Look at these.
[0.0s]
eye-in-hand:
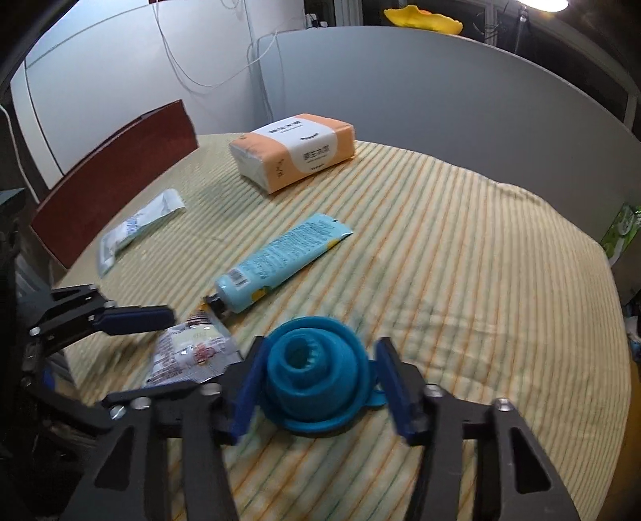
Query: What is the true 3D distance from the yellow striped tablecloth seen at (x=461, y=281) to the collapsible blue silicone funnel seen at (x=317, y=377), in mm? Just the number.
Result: 117
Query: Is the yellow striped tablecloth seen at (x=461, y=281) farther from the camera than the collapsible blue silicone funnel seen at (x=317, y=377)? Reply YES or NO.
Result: YES
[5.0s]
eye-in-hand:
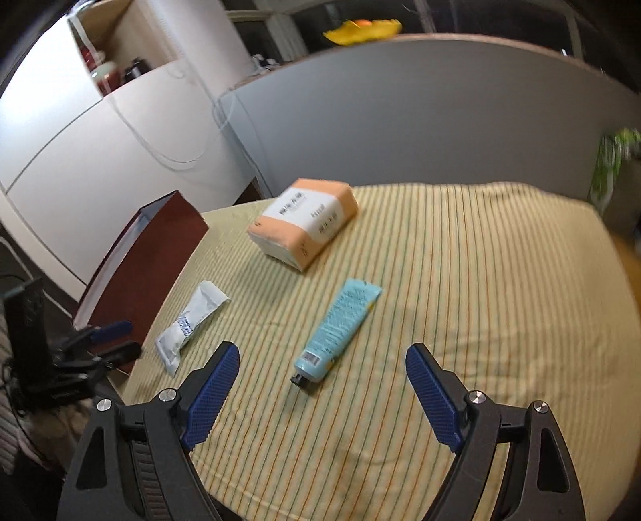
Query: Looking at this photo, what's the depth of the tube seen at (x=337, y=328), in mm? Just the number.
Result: 203
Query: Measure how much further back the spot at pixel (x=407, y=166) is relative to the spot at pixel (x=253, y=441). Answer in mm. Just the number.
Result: 442
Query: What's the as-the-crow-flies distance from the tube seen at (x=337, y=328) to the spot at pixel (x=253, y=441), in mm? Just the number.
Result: 126
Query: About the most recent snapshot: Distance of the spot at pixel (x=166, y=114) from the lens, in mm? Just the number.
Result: 447
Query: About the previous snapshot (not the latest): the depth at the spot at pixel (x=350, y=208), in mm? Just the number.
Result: 200
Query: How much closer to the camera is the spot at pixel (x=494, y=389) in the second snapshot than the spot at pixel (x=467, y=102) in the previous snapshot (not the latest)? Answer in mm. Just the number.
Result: 253
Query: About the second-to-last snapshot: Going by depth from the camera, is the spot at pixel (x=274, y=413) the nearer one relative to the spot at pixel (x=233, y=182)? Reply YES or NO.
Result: YES
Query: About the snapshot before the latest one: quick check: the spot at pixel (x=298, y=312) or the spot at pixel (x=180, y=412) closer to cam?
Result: spot at pixel (x=180, y=412)
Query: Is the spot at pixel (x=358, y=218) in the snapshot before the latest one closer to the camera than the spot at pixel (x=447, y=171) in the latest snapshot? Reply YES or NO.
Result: YES
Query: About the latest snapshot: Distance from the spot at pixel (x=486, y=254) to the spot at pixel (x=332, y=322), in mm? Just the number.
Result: 165
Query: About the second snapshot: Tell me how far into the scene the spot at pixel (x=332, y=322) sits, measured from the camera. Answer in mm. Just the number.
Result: 209
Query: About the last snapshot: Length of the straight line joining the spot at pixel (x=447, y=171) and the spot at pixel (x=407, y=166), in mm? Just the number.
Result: 118
